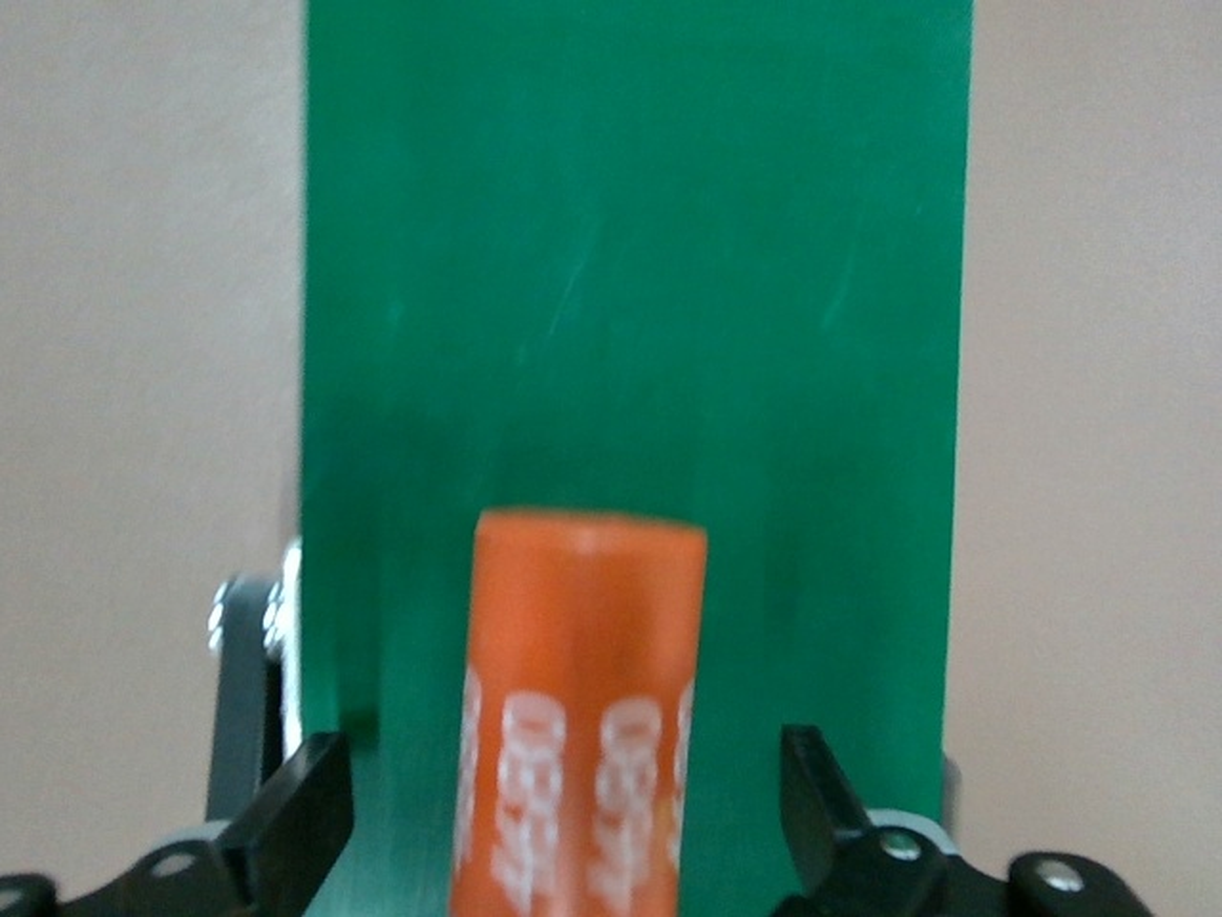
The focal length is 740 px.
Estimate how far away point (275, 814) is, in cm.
11.7
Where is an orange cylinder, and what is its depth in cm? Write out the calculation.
Pixel: (587, 600)
Edge pixels: (464, 710), (687, 727)
Apparent size = sqrt((687 - 464)^2 + (727 - 710)^2) = 224 px
True size: about 4.0 cm
Depth = focal length * true size / apparent size = 740 * 4.0 / 224 = 13.2 cm
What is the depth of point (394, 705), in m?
0.159
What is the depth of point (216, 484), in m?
0.217
